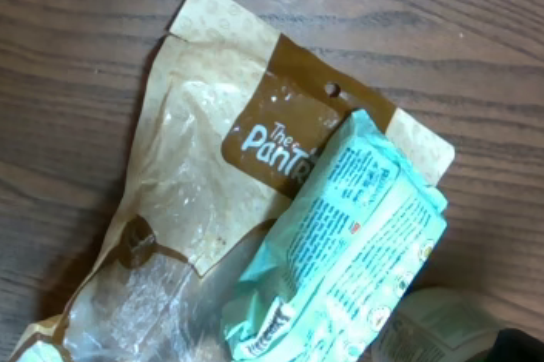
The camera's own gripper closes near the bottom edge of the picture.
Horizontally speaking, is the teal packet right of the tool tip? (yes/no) yes
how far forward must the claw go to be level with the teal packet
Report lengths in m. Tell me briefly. 0.103 meters.
